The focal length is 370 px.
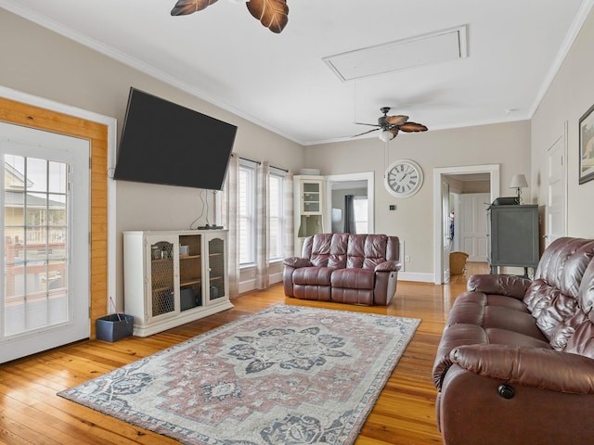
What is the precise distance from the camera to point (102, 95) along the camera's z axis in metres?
3.57

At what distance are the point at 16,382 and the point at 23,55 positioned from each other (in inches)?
98.8

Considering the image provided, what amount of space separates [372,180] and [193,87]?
380cm

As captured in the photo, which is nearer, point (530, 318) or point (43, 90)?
point (530, 318)

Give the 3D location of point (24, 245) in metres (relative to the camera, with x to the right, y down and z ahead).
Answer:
(-2.21, 0.18, 2.97)

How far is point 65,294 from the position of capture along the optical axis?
10.8 ft

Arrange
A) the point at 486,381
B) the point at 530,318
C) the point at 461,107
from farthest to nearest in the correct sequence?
1. the point at 461,107
2. the point at 530,318
3. the point at 486,381

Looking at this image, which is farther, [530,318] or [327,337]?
[327,337]

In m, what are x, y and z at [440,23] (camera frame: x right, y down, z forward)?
(1.22, -1.69, 3.10)

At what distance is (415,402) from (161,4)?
11.1 feet

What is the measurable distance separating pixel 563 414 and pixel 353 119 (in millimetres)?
5260

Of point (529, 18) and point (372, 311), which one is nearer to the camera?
point (529, 18)

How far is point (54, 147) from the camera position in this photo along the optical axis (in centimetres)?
317

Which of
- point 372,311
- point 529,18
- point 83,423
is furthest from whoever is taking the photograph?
point 372,311

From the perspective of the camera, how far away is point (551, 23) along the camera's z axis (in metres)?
3.13

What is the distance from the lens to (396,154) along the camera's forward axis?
22.4ft

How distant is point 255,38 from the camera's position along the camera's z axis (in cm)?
336

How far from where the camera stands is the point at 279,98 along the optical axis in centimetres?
504

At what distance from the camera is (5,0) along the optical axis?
9.09 ft

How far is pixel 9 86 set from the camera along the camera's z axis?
284cm

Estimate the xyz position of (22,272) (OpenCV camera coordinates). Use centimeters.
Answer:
(-221, 40, 295)

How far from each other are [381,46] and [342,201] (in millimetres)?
7955

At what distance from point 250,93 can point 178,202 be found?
171cm
